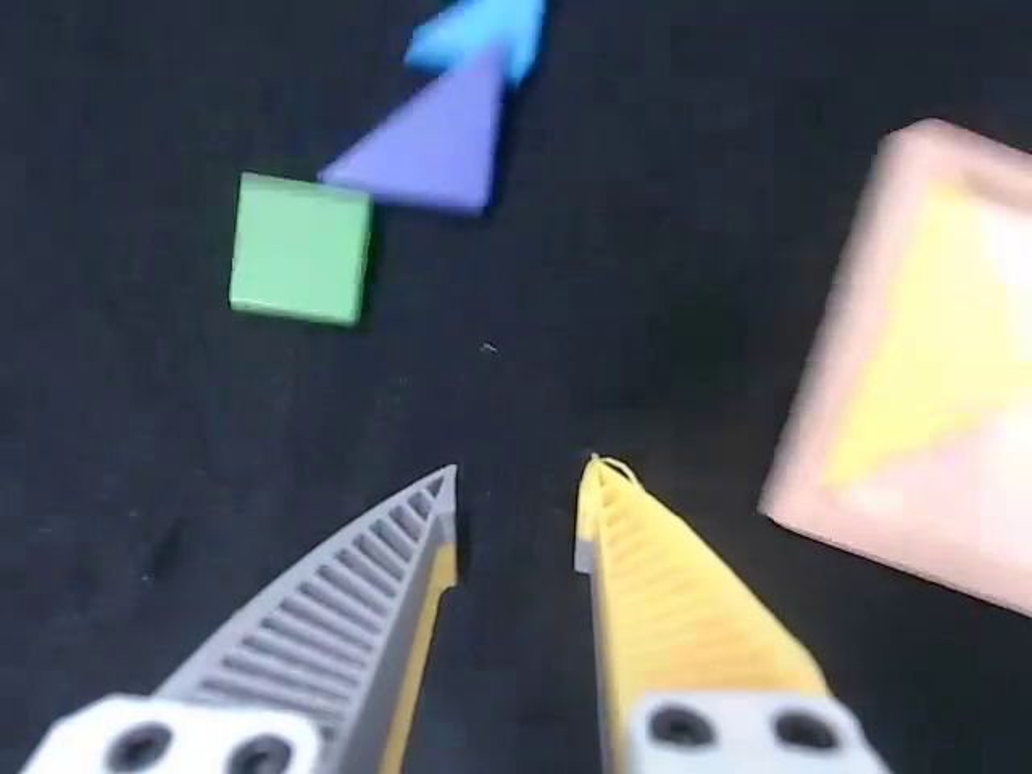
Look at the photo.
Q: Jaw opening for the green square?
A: 3.4cm
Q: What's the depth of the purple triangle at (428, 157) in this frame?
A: 19.8cm
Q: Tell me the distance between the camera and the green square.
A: 19.5cm
